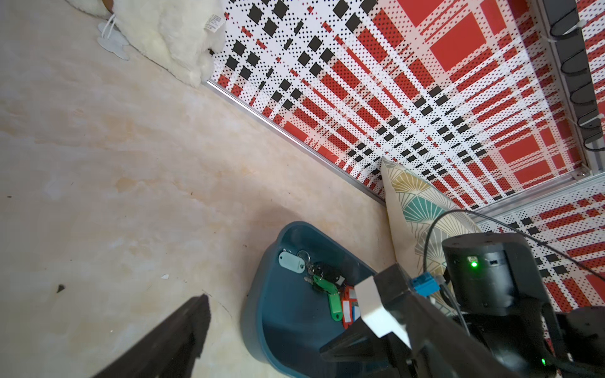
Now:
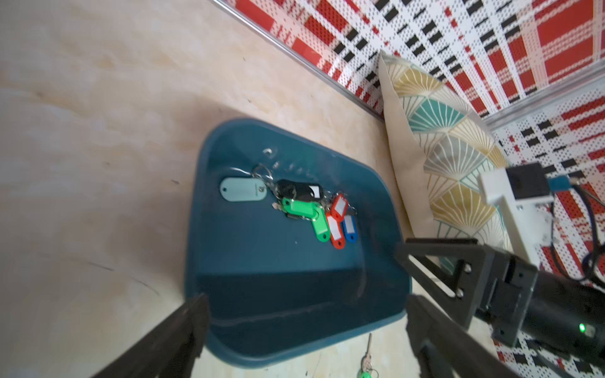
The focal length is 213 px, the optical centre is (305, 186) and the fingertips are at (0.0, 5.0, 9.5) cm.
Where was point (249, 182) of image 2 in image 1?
[296, 258]
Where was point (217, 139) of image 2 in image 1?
[285, 232]
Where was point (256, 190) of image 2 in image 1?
[298, 265]
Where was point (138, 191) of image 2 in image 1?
[226, 249]
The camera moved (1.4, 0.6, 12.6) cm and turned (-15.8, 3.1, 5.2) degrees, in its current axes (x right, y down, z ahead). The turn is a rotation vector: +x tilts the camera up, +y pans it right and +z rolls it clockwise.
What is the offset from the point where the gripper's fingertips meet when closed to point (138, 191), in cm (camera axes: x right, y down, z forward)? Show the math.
Match in image 1: (226, 249)
Lens distortion: small
Corrected for the turn = (226, 249) rotated by (15.8, -3.1, -5.2) degrees = (220, 196)
Disparity in x = 220 - 138 = 82 px
Pixels from centre = 220 - 305 = -85 px
Depth = (focal length * move right - pixels from centre * move ahead) / disparity = (213 * 1.4 - (-85) * 12.6) / 82 = (298.2 - (-1071)) / 82 = 1369.2 / 82 = 16.7 cm
Right of the camera = (x - centre x) * depth / focal length = (138 - 305) * 16.7 / 213 = -13.1 cm
Down from the camera = (y - centre y) * depth / focal length = (191 - 186) * 16.7 / 213 = 0.4 cm
Offset = (right, down, depth) - fingertips = (-13.1, 0.4, 16.7) - (0.0, 5.0, 9.5) = (-13.1, -4.6, 7.2) cm
Is that point where the fingertips would close? no
